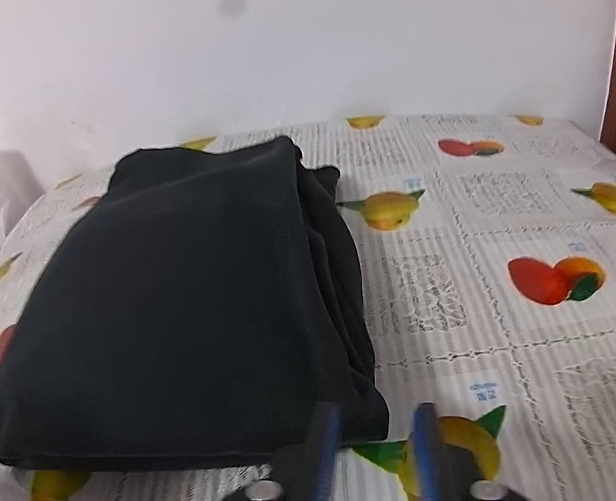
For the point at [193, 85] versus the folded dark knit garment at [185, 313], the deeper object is the point at [193, 85].
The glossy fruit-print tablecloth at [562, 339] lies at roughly 22cm from the camera.
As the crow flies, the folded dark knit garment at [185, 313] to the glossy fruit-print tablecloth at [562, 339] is 24cm.
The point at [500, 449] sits 17cm from the camera.
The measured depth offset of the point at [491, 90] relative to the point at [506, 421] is 35cm.
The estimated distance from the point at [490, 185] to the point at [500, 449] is 29cm.
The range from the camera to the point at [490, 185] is 38cm.
